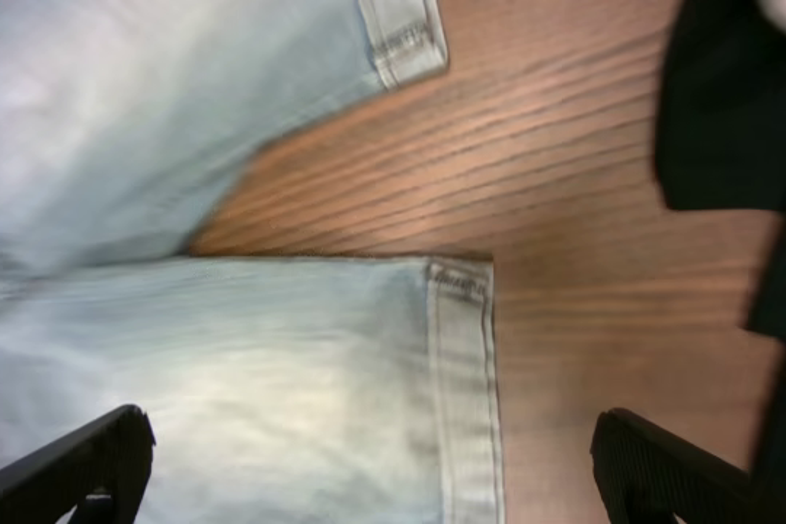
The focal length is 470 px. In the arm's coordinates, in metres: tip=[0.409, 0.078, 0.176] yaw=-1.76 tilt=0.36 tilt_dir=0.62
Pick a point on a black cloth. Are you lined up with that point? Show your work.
Black cloth: at (745, 147)
Where the gripper would land: (459, 264)
Gap right in the image ≈ 0.130 m
Gap up in the image ≈ 0.065 m
Image right, in the arm's axes = (cos(yaw), sin(yaw)) = (cos(-1.76), sin(-1.76)) = (-0.188, -0.982)
Image up, in the arm's axes = (-sin(yaw), cos(yaw)) = (0.982, -0.188)
Move = gap right × image right + gap up × image up = 0.130 × (-0.188, -0.982) + 0.065 × (0.982, -0.188) = (0.039, -0.140) m
New position = tip + move = (0.409, 0.078) + (0.039, -0.140) = (0.448, -0.062) m
Length of the move = √(0.039² + (-0.140)²) = 0.145 m
Lined up (within 0.02 m)? 0.145 ≥ 0.02, so no
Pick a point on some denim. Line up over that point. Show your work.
Denim: at (303, 366)
Where the gripper would land: (459, 264)
Gap right in the image ≈ -0.099 m
Gap up in the image ≈ -0.075 m
Image right, in the arm's axes = (cos(yaw), sin(yaw)) = (cos(-1.76), sin(-1.76)) = (-0.188, -0.982)
Image up, in the arm's axes = (-sin(yaw), cos(yaw)) = (0.982, -0.188)
Move = gap right × image right + gap up × image up = -0.099 × (-0.188, -0.982) + (-0.075) × (0.982, -0.188) = (-0.055, 0.111) m
New position = tip + move = (0.409, 0.078) + (-0.055, 0.111) = (0.354, 0.189) m
Length of the move = √((-0.055)² + 0.111²) = 0.124 m
Lined up already (within 0.02 m)? 0.124 ≥ 0.02, so no
